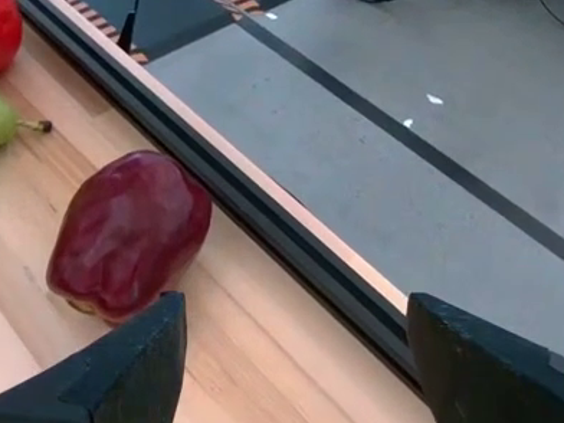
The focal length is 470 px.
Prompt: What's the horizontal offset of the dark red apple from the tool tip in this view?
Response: 7.0 cm to the left

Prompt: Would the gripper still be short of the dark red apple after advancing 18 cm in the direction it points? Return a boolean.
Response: false

